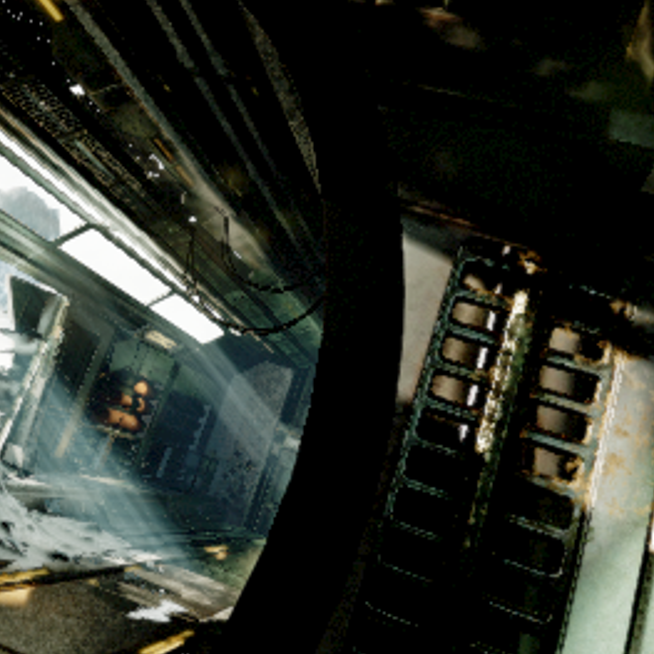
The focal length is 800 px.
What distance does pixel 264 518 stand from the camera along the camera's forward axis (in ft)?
67.7

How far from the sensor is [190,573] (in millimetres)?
12186

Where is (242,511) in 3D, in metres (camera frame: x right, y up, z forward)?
(-2.09, -4.38, 20.73)

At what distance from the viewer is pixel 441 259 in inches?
104

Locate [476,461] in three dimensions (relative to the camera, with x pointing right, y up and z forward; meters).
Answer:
(0.46, -0.39, 2.51)

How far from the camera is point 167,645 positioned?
790 centimetres

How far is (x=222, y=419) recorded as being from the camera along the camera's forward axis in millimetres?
21297

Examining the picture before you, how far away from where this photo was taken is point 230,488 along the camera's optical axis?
68.5 ft

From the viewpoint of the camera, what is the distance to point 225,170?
8.56 metres

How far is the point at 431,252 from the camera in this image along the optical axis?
2.64 m

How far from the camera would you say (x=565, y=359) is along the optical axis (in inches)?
99.8

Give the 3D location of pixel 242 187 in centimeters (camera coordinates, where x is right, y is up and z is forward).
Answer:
(-98, 167, 914)
